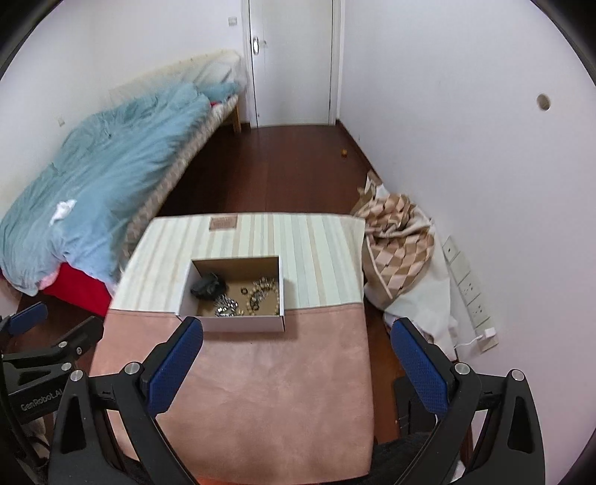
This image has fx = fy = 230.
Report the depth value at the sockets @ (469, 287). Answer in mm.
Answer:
618mm
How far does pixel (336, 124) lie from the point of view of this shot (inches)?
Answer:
87.7in
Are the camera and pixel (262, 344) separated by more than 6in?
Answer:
yes
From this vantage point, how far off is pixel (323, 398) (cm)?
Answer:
31.6cm
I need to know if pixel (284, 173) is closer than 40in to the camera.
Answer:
no
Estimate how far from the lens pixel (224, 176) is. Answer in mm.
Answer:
1555mm
